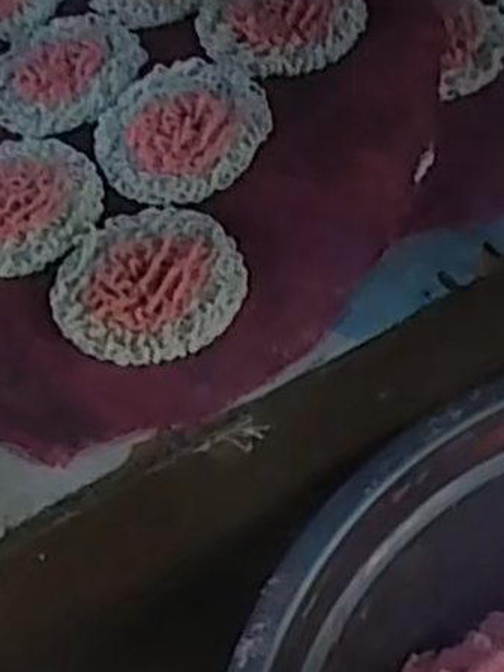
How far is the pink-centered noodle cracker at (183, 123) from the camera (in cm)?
46.2
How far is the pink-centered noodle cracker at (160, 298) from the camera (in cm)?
41.7
